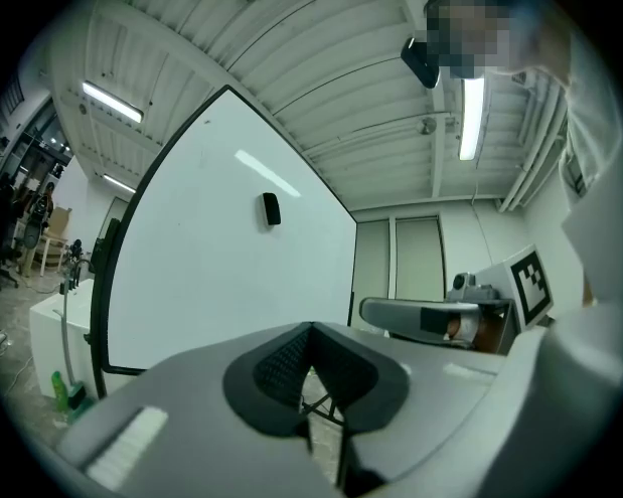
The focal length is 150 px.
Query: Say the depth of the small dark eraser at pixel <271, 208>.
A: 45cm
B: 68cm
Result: A: 45cm
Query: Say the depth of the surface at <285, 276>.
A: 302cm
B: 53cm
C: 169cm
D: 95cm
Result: B: 53cm
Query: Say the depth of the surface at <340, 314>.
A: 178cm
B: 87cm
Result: B: 87cm
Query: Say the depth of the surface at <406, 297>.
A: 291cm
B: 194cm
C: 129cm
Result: B: 194cm
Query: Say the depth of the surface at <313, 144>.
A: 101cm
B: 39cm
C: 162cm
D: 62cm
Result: C: 162cm
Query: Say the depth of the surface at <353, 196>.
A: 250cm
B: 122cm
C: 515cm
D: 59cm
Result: A: 250cm
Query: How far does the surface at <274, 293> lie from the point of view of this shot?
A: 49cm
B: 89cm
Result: A: 49cm
